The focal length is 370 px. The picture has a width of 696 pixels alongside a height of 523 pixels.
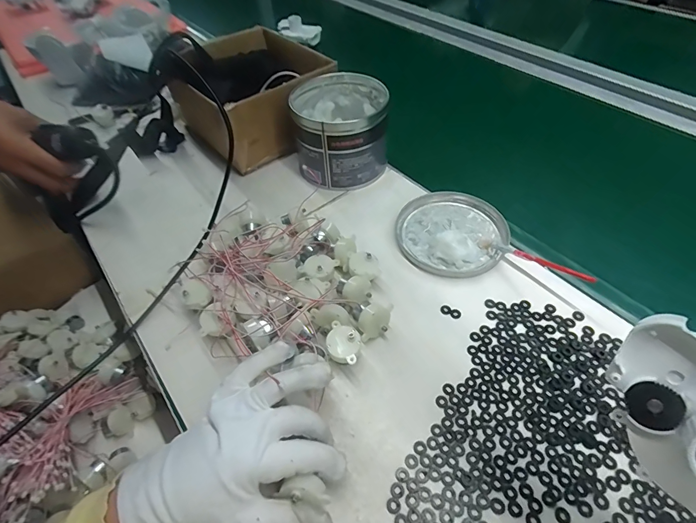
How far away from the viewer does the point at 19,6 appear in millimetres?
856

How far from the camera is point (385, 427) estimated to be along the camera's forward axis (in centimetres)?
31.8

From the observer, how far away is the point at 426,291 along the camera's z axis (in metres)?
0.410

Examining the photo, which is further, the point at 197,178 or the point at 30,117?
the point at 197,178

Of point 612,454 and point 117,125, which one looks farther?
point 117,125

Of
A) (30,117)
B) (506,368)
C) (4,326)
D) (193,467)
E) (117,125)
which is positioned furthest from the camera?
(117,125)

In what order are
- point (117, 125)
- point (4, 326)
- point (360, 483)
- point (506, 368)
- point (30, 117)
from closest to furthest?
point (360, 483) < point (506, 368) < point (30, 117) < point (4, 326) < point (117, 125)

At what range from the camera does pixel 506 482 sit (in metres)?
0.288

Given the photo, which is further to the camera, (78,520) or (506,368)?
(506,368)

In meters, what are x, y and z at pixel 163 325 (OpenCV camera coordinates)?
(-0.192, 0.066, 0.390)

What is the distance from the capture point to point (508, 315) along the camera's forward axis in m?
0.381

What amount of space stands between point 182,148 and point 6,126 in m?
0.205

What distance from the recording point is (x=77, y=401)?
1.456 ft

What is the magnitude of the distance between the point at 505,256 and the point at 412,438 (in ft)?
0.748

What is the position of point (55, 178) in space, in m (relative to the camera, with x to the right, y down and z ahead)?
(-0.364, -0.103, 0.467)

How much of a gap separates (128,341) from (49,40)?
528 mm

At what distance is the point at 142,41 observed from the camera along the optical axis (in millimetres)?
663

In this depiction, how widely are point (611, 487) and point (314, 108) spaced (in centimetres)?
52.9

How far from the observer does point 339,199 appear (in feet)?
1.652

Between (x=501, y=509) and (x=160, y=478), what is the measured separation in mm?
247

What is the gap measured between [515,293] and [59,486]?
19.49 inches

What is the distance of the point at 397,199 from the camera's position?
486 millimetres

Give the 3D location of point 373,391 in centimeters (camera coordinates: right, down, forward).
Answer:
(2.3, 11.8, 33.9)
